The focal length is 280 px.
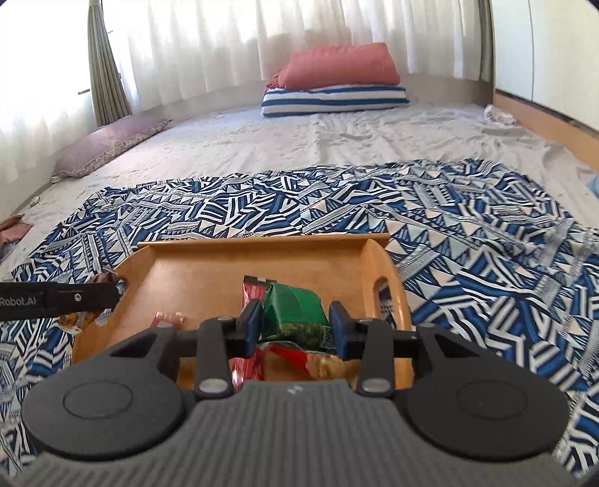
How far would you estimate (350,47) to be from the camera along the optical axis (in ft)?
3.49

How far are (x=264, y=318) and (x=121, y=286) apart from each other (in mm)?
323

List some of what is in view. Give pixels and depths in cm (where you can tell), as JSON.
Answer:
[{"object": "red stick snack", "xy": [253, 289], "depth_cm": 29.7}, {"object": "small red wrapped snack", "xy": [169, 318]}, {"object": "red-and-gold packet", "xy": [300, 358]}, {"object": "blue patterned blanket", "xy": [468, 244], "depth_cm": 33.2}, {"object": "green snack packet", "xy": [292, 307], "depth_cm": 12.9}, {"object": "purple cushion", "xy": [109, 146], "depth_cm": 108.6}]

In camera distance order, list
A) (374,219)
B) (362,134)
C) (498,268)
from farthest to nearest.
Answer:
1. (362,134)
2. (374,219)
3. (498,268)

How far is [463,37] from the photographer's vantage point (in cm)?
103.7

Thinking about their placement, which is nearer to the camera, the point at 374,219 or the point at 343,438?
the point at 343,438

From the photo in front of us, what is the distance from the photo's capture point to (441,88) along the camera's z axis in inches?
49.24

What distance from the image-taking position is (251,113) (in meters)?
1.27

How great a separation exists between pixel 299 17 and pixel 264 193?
1.24 meters

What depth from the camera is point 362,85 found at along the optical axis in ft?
3.44

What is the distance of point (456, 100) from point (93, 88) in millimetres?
2119

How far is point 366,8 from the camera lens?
1.06m

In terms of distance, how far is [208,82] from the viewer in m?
1.36

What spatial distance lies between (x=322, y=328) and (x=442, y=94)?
164.6 centimetres

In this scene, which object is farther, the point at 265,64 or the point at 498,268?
the point at 265,64

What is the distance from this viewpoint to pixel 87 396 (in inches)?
1.65

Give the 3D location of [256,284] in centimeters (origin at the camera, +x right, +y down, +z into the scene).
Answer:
(-4.4, 5.0, 30.4)

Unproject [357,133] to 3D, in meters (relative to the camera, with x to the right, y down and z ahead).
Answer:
(0.186, -0.318, 0.795)
